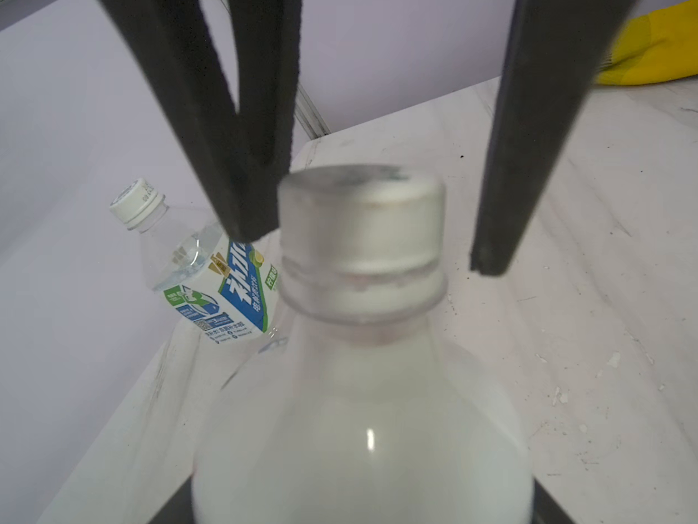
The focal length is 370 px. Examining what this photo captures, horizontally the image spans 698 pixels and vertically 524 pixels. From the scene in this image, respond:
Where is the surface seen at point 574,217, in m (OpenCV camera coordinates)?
(0.183, -0.034, 0.296)

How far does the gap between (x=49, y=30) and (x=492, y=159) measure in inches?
24.62

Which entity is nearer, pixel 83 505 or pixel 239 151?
pixel 239 151

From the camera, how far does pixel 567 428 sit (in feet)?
0.68

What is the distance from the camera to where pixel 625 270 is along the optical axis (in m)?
0.25

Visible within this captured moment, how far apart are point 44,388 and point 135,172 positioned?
27.8cm

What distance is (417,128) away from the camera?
0.54m

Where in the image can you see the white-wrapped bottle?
(359, 456)

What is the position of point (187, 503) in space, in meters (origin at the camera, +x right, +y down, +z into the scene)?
(-0.034, 0.048, 0.081)

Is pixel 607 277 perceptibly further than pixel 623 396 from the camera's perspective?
Yes

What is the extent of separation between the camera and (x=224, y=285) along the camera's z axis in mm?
275

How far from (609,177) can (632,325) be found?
138mm

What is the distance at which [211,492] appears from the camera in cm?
6.8

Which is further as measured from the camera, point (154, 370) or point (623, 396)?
point (154, 370)

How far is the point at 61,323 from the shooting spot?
0.47 meters

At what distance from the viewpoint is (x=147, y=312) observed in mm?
545

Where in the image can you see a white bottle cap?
[362,216]

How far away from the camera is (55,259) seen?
0.47 m

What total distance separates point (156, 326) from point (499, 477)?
0.58 metres

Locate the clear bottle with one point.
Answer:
(214,280)
